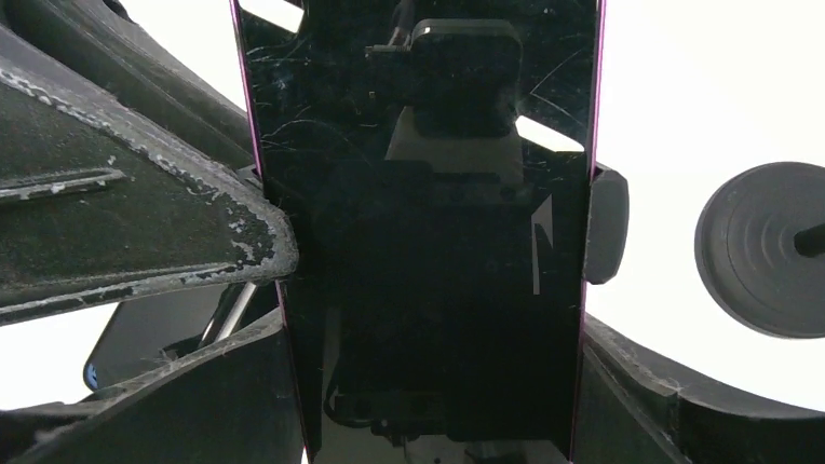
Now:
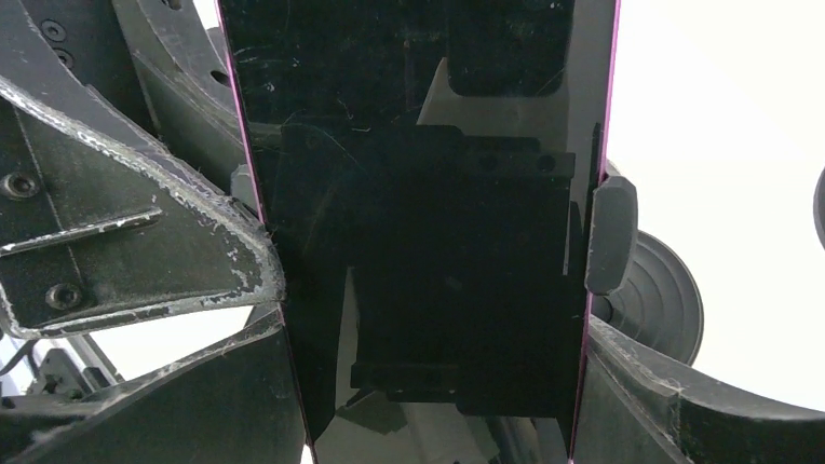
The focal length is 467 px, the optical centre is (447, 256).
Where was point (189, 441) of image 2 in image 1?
on the gripper
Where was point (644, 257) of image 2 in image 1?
hidden
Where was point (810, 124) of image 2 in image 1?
[696, 169]
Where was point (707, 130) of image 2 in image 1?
[619, 160]
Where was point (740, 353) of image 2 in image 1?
hidden
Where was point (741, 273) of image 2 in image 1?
[639, 292]
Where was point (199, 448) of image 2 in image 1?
on the gripper
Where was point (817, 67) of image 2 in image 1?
[704, 120]
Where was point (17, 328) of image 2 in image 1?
out of view
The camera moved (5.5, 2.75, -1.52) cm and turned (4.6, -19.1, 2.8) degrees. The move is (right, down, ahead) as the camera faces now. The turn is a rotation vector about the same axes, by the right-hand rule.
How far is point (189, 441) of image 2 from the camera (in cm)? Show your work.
Match in image 1: it moves with the camera, so can't triangulate
Estimated depth ≈ 6.9 cm
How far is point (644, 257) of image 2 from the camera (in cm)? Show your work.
Match in image 1: hidden, so can't triangulate
Estimated depth ≈ 27.5 cm
